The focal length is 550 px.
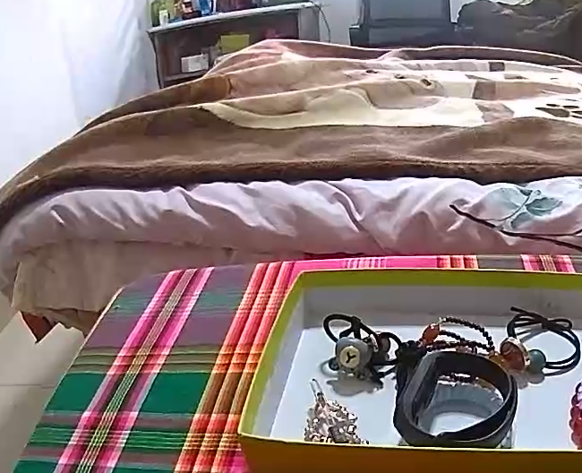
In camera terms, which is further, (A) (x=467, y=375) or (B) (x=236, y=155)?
(B) (x=236, y=155)

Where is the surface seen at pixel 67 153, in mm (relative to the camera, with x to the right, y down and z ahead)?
(-354, -150, 824)

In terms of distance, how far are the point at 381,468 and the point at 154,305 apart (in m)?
0.248

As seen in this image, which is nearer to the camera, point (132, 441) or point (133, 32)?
point (132, 441)

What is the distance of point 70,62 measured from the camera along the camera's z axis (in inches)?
75.17

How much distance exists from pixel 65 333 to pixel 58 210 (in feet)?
2.567

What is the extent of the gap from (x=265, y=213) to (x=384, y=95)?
53.4cm

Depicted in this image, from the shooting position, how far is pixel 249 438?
0.751 feet

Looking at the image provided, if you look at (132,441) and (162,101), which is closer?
(132,441)

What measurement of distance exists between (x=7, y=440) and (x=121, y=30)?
178.5cm

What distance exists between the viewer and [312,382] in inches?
11.07

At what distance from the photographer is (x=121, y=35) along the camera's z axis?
7.380 ft

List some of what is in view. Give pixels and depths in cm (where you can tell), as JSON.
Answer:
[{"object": "black band", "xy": [457, 402]}, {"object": "yellow-walled jewelry tray", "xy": [522, 469], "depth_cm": 20.2}]

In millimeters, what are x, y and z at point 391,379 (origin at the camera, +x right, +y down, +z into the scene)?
(56, 79, 295)

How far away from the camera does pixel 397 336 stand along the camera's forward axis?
310 mm

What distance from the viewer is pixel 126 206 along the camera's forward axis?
0.732 meters

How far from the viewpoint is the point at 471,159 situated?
764mm

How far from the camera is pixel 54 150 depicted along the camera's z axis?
830mm
